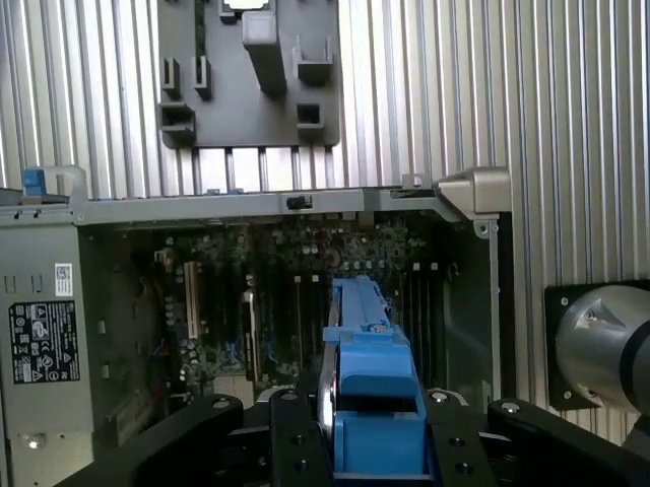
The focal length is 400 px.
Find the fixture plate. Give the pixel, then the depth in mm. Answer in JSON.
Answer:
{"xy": [253, 91], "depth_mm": 463}

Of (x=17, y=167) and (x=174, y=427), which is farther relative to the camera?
(x=17, y=167)

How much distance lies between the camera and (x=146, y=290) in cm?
42.5

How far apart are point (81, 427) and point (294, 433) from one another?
1.010 ft

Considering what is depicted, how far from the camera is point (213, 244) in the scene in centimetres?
46.1

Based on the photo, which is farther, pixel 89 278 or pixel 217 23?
pixel 217 23

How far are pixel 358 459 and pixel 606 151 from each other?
1.808 feet

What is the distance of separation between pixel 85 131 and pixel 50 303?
243 millimetres

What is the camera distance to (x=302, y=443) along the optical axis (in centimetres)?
9.0

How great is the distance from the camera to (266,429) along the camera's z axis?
0.343 feet

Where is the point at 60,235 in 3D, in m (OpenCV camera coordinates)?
(-0.202, -0.010, 0.304)

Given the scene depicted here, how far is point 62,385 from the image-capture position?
12.36 inches

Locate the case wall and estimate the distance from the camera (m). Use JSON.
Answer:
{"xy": [467, 193], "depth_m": 0.320}

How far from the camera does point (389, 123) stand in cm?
47.8

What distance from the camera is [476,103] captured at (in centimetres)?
48.1

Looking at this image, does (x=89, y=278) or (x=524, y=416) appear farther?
(x=89, y=278)

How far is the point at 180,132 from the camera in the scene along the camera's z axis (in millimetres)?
434

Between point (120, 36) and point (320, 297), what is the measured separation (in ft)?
1.252

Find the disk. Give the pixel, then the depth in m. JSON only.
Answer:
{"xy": [368, 406], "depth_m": 0.106}

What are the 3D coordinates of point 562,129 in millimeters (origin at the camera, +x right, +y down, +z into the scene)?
(292, -147, 489)

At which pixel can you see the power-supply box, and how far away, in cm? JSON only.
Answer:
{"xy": [40, 345], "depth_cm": 31.1}

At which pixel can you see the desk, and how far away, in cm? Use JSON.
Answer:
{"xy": [568, 101], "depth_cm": 48.8}
